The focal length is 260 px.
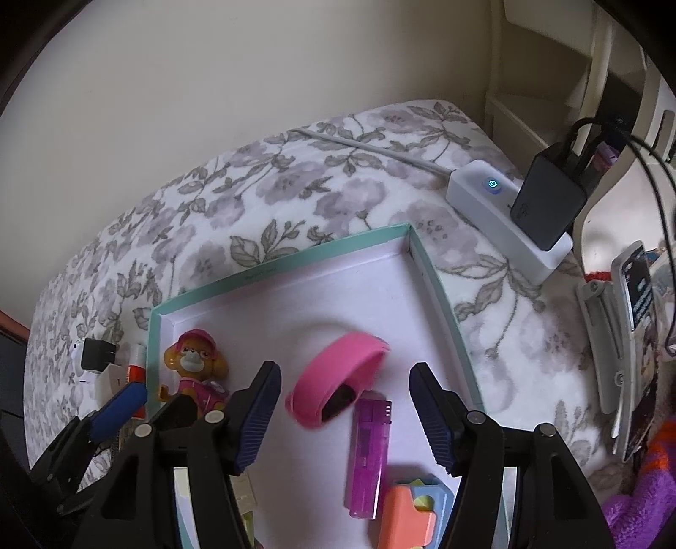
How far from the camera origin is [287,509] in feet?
0.432

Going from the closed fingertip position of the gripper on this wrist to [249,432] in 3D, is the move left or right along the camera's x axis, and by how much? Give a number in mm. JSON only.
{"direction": "left", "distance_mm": 32}

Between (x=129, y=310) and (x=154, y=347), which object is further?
(x=129, y=310)

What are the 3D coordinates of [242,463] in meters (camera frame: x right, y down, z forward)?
(-0.031, 0.051, 0.064)

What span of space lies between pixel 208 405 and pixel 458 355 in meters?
0.161

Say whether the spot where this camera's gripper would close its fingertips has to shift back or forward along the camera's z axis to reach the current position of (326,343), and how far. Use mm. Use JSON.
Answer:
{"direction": "forward", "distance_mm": 48}

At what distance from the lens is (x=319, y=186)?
9.62 inches

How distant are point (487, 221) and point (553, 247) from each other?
0.058 metres

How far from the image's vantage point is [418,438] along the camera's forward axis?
5.51 inches

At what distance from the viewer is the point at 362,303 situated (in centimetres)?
18.4

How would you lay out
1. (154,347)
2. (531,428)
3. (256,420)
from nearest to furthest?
(256,420), (531,428), (154,347)

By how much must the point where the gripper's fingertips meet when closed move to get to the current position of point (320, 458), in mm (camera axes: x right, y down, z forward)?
(-16, 68, 16)

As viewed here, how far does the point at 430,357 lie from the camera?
160 millimetres

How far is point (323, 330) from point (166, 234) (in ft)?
0.841

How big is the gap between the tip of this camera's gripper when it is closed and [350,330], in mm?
51

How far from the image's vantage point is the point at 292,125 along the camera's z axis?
0.321 meters

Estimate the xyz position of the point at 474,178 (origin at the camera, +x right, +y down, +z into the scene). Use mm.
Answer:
(109, -100, 180)

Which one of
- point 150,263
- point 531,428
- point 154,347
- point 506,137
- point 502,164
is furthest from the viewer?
point 506,137

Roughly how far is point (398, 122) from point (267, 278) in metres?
0.262

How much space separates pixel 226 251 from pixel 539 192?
0.264m

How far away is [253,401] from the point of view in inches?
3.31

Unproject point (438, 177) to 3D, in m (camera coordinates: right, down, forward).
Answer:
(0.093, -0.118, 0.224)

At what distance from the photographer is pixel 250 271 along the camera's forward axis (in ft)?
0.604

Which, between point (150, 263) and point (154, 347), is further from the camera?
point (150, 263)

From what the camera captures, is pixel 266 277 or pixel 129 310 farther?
pixel 129 310

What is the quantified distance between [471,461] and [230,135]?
43.7cm

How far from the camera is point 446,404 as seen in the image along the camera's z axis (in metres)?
0.077
